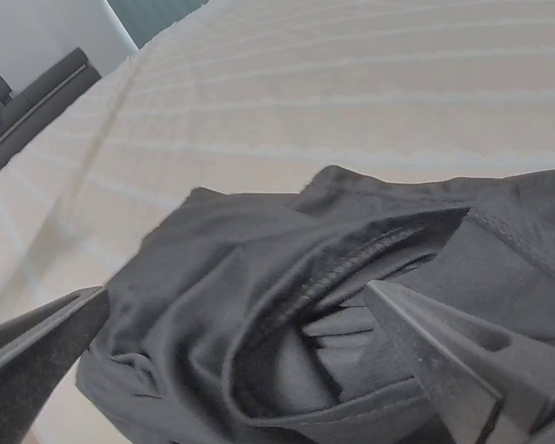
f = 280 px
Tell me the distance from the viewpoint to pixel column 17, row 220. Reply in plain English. Looking through the camera, pixel column 17, row 220 is about 13.8 in away.
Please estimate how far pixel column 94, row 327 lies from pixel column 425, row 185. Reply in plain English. The direct distance between pixel column 94, row 327 and pixel column 425, row 185 works out to 7.3 in.
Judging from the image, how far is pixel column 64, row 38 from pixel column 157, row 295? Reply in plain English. Straight-line distance, pixel column 64, row 38 to pixel column 157, row 295: 97.2 in.
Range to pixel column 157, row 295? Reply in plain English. The distance from the camera to pixel column 157, row 295 is 5.9 in.
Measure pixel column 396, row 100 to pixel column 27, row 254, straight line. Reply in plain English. The actual distance between pixel column 396, row 100 and pixel column 27, row 254 is close to 18.4 in.
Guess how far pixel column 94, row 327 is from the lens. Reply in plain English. Along the camera's viewing axis, pixel column 94, row 327 is 3.3 in out.
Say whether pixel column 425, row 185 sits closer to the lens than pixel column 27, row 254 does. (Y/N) Y
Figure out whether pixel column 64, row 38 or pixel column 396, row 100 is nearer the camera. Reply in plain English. Looking at pixel column 396, row 100 and pixel column 64, row 38, the camera sits closer to pixel column 396, row 100.
